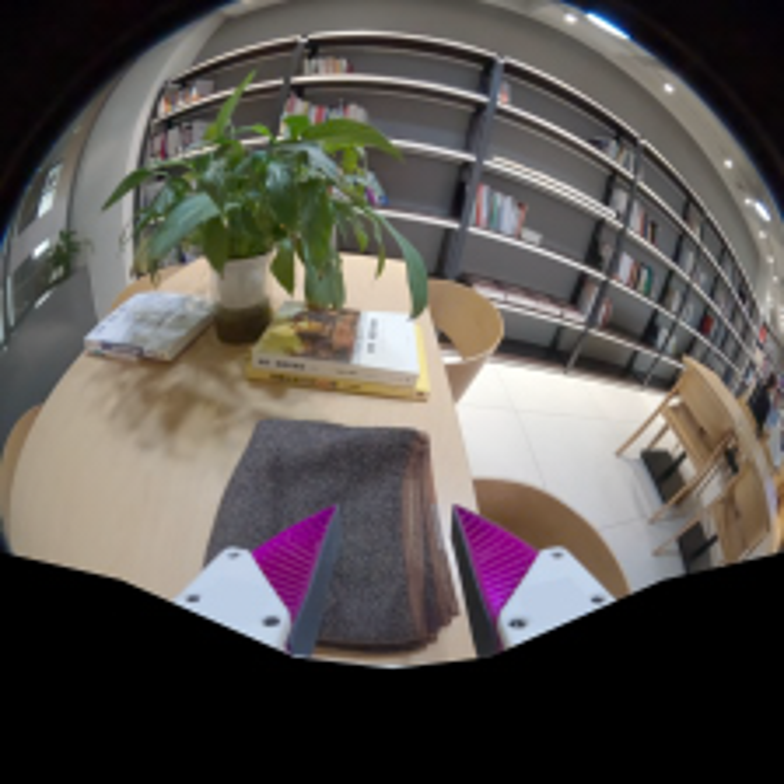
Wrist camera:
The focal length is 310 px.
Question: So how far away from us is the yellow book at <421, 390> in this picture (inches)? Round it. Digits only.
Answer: 15

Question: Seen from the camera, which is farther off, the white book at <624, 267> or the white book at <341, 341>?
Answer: white book at <624, 267>

